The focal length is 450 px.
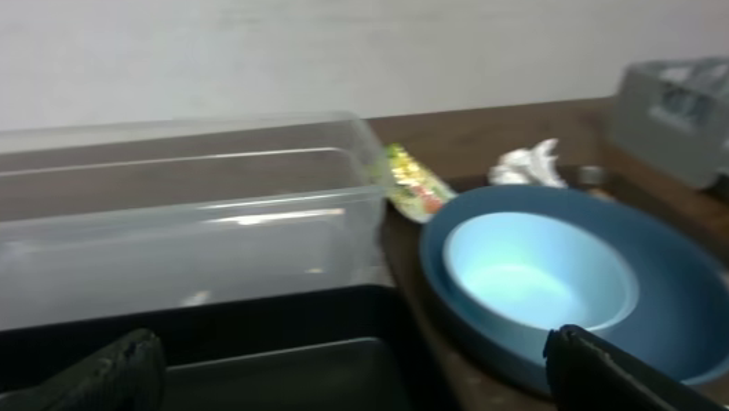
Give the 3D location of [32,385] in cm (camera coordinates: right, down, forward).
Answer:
(-20.2, 10.9, 26.7)

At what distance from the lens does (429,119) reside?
66.1 centimetres

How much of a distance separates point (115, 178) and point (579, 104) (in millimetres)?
694

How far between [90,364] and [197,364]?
0.755 ft

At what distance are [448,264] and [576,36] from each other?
1.853ft

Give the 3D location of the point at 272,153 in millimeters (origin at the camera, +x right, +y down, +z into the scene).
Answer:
(-81, -45, 390)

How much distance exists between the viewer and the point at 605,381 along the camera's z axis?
0.07m

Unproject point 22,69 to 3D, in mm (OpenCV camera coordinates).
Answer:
(-386, -153, 485)

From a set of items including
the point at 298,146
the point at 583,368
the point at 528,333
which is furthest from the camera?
the point at 298,146

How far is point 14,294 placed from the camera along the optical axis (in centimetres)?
28.2

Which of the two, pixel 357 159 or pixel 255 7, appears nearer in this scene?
pixel 357 159

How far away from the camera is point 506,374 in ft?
0.91

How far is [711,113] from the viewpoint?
1.564 ft

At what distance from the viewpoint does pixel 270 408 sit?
0.26 meters

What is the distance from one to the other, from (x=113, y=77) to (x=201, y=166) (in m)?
0.24

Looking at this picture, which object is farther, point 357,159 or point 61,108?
point 61,108

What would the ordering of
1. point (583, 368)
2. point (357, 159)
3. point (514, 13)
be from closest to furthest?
point (583, 368), point (357, 159), point (514, 13)

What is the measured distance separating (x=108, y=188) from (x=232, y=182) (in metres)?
0.10

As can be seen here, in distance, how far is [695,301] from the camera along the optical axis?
30.4 centimetres

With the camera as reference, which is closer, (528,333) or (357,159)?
(528,333)

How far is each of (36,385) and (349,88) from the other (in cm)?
48.3

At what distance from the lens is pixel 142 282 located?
11.42 inches

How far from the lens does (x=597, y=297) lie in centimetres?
31.7
